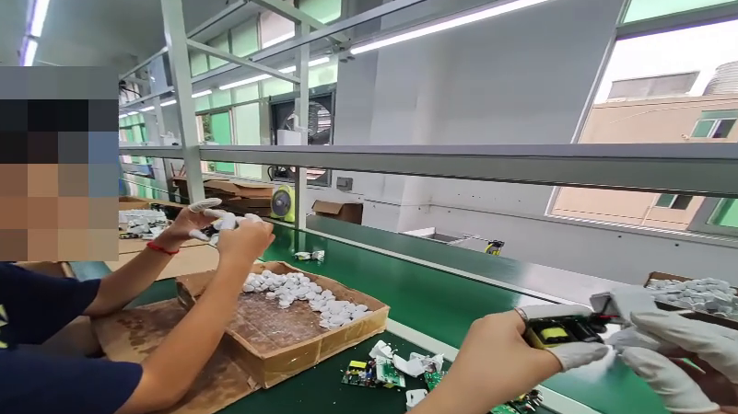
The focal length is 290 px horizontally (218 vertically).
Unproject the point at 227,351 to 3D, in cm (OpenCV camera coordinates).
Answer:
(-23.2, 31.1, 43.7)

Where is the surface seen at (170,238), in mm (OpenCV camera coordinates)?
(-359, 79, 545)

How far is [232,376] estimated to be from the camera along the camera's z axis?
0.380m

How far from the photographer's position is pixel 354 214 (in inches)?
116.43

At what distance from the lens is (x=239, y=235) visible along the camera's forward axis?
17.85 inches

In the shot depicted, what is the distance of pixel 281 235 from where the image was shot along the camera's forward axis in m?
1.867

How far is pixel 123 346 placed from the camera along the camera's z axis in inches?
17.94

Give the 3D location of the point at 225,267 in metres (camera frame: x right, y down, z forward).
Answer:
(-0.206, 0.116, 0.416)

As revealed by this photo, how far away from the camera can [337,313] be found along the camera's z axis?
54.8 centimetres

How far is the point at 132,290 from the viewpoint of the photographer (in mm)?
548

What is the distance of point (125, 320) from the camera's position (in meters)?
0.549

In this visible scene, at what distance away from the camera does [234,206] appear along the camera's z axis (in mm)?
2035
